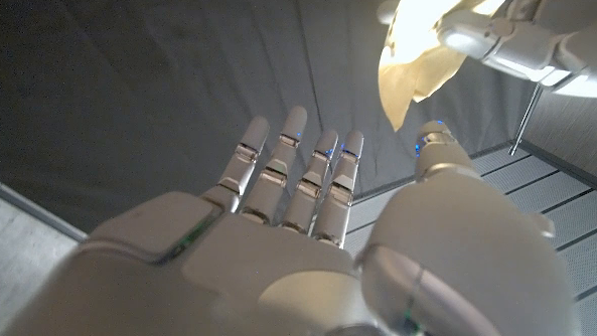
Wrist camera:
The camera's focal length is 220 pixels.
Q: Which is nearer to us in this shot, pixel column 210, row 31 or pixel column 69, row 151? Tell me briefly.
A: It looks like pixel column 210, row 31 is nearer.
Q: Give me the range from the camera to pixel column 242, row 260. Measure in m. Round it. Tell me briefly.
A: About 0.06 m from the camera.
Q: I wonder if pixel column 76, row 185 is further away from the camera than pixel column 222, row 319.
A: yes
Q: From this vantage point, how far off is pixel column 218, row 154? Measure in m. Round it. Tell me briefly.
A: I'd estimate 0.66 m.
Q: What depth would a depth sensor at the camera report for pixel column 53, row 175? Measure in m. Round it. Tell me briefly.
A: The camera is 0.60 m from pixel column 53, row 175.
